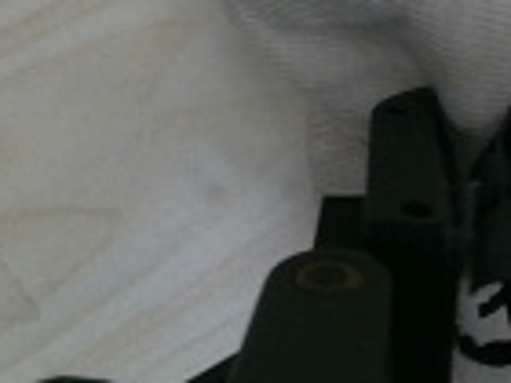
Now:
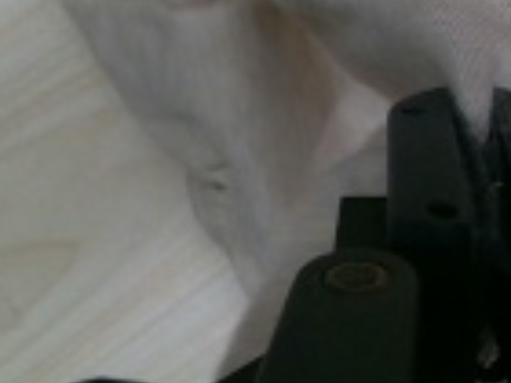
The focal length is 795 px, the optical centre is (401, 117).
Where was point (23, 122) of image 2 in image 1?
[47, 29]
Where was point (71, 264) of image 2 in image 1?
[109, 240]
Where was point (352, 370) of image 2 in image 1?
on the gripper
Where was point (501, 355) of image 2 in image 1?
on the gripper
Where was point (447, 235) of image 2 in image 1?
on the gripper
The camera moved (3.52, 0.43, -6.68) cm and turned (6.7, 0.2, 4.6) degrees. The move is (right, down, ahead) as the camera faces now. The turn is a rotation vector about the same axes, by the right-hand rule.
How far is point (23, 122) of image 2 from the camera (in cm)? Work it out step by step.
In image 1: (47, 29)
Lens distortion: small
Without the rotation = (47, 29) rotated by (-6.7, -0.2, -4.6) degrees = (43, 151)
Parallax in y = 151 − 122 = 29 px
Pixels from centre = 151 − 117 = 34 px
Depth = (focal length × move down − pixels from centre × move ahead) ÷ parallax = (795 × 0.43 − 34 × (-6.68)) ÷ 29 = (341.85 − (-227.12)) ÷ 29 = 568.97 ÷ 29 = 19.6 cm
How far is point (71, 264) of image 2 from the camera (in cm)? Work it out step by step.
In image 1: (109, 240)
Lens distortion: small
Without the rotation = (109, 240) rotated by (-6.7, -0.2, -4.6) degrees = (113, 362)
Parallax in y = 362 − 264 = 98 px
Pixels from centre = 362 − 117 = 245 px
Depth = (focal length × move down − pixels from centre × move ahead) ÷ parallax = (795 × 0.43 − 245 × (-6.68)) ÷ 98 = (341.85 − (-1636.6)) ÷ 98 = 1978.45 ÷ 98 = 20.2 cm
